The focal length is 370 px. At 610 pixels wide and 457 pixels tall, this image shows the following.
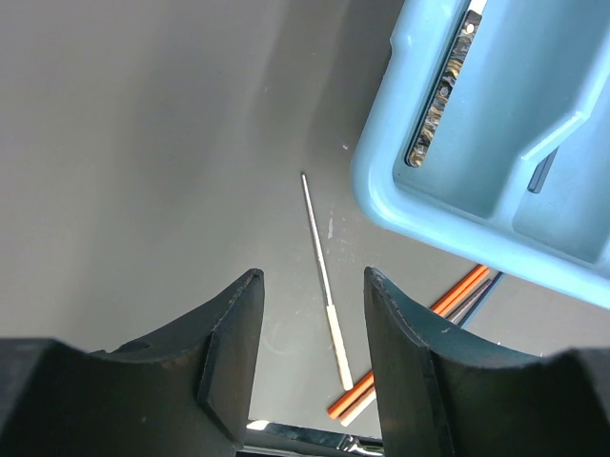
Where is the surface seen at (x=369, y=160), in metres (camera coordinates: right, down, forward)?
(0.028, -0.033, 0.178)

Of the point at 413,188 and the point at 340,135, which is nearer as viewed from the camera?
the point at 340,135

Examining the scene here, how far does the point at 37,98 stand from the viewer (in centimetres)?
20.7

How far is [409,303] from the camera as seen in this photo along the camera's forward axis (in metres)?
0.105

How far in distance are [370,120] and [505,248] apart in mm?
114

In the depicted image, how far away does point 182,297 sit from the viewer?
0.848 feet

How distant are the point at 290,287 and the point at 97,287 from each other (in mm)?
130

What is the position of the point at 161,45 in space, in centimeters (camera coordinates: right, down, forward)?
(-8.8, -10.9, 21.8)

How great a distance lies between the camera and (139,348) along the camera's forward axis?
0.234 feet

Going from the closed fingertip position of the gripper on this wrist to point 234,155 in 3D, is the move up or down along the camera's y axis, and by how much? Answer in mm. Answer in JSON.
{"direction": "up", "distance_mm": 68}

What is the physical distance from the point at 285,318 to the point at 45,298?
16.0 cm

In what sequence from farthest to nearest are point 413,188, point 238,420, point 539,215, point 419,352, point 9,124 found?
point 539,215 > point 413,188 > point 9,124 > point 238,420 > point 419,352

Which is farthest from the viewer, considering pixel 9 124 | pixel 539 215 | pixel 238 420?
pixel 539 215

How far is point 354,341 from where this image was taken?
12.15 inches

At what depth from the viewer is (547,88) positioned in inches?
10.81

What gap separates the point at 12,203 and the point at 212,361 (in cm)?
21.1

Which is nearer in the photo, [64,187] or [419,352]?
[419,352]

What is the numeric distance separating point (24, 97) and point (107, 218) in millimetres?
79

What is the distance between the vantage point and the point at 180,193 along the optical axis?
242mm

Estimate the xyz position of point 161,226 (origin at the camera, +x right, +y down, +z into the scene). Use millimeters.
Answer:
(-97, -2, 243)

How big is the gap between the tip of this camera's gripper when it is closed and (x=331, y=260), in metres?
0.136

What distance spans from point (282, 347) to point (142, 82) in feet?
0.684

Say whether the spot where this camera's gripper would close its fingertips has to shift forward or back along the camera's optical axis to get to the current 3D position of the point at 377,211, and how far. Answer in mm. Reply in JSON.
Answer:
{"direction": "forward", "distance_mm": 35}

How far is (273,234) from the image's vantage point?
266 mm

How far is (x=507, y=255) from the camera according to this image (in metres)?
0.219

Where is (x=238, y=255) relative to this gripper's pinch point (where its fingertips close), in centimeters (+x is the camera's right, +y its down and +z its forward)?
(-5.1, -0.1, 11.3)
